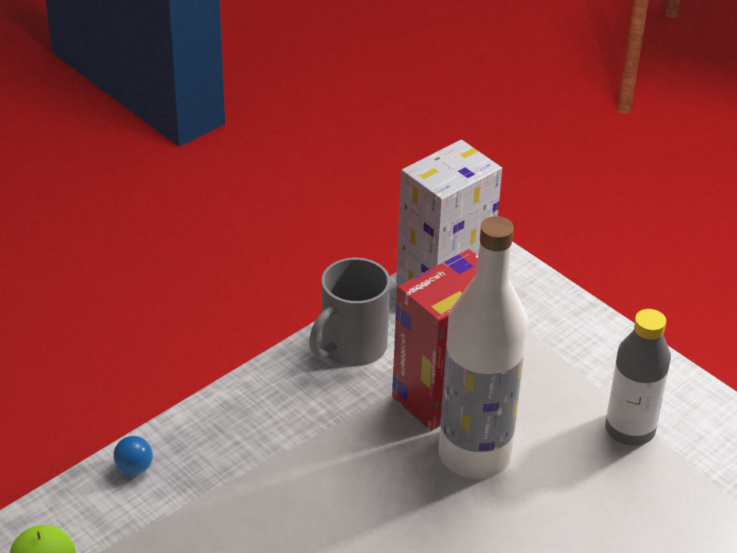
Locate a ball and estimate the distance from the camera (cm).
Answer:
[133,455], 160.4 cm

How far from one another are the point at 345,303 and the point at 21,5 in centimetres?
194.5

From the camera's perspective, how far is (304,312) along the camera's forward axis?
2.71 m

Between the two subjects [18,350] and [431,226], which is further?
[18,350]

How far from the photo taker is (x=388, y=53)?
329.9cm

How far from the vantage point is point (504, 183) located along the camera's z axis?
9.793ft

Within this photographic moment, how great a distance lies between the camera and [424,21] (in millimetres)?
3394

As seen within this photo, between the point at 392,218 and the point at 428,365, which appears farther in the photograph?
the point at 392,218

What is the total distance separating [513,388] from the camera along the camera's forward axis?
1.56 meters

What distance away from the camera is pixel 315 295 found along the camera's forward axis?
8.993 feet

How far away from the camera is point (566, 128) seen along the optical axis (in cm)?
311.7

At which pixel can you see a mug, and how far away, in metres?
(352,321), 1.711 metres

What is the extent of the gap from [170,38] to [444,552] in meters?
1.55

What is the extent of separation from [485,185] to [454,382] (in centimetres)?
28.1

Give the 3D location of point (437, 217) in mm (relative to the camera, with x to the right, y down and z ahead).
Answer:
(75, -63, 1733)

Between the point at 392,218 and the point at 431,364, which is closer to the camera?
the point at 431,364

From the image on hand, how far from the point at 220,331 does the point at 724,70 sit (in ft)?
4.12

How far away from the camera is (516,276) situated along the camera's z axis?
187.3 cm

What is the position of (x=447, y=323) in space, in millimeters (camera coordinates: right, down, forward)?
(78, 47, 1589)
